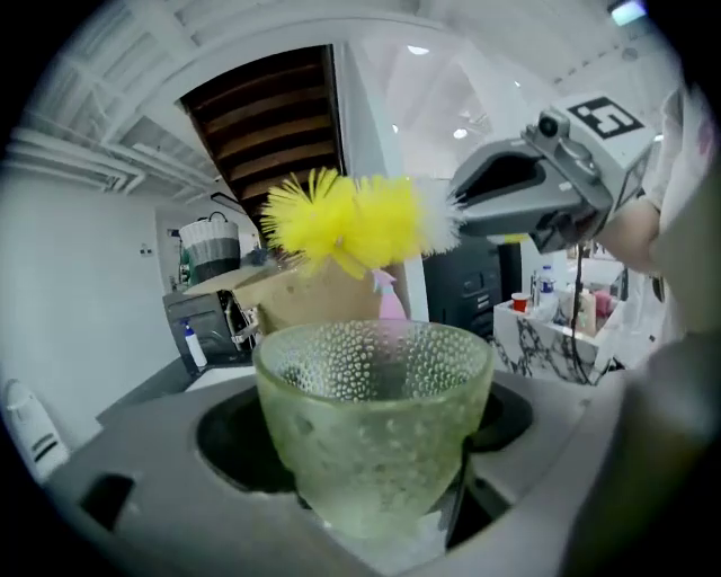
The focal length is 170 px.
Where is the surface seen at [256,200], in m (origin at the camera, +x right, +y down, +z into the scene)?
(-1.331, -1.036, 1.734)

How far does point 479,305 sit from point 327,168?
6.611 feet

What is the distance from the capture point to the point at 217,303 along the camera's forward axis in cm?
72.7

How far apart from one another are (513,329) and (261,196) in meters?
2.471

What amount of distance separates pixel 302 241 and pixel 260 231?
255.5cm

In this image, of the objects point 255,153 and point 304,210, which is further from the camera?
point 255,153

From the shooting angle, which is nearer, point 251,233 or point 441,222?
point 441,222

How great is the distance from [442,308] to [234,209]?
340.8 centimetres

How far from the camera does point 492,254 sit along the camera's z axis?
1026mm

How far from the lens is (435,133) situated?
81.70 inches

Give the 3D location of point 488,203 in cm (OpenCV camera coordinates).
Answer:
(8.6, -5.8, 9.8)

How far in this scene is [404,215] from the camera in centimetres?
8.8

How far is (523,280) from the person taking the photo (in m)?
0.863

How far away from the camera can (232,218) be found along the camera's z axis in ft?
7.904

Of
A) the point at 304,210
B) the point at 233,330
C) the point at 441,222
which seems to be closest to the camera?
the point at 304,210

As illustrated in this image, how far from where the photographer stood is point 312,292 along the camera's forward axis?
20.85 inches

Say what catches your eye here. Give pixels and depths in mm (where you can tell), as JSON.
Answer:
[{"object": "brush", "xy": [354, 220], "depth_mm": 86}, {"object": "cup", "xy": [371, 417]}]

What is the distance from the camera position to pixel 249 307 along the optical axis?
0.524m
